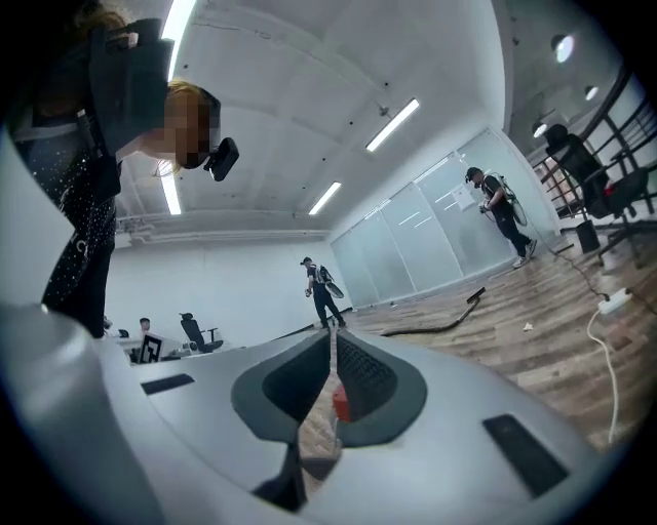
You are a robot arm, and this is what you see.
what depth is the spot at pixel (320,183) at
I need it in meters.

4.323 m

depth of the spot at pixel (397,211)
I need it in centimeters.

362.7 cm

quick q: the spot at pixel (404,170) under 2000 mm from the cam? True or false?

False

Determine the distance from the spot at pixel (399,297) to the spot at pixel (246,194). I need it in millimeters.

5032 mm

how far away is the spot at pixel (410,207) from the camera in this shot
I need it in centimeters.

336.3 cm

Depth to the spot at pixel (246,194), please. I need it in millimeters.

3803 mm

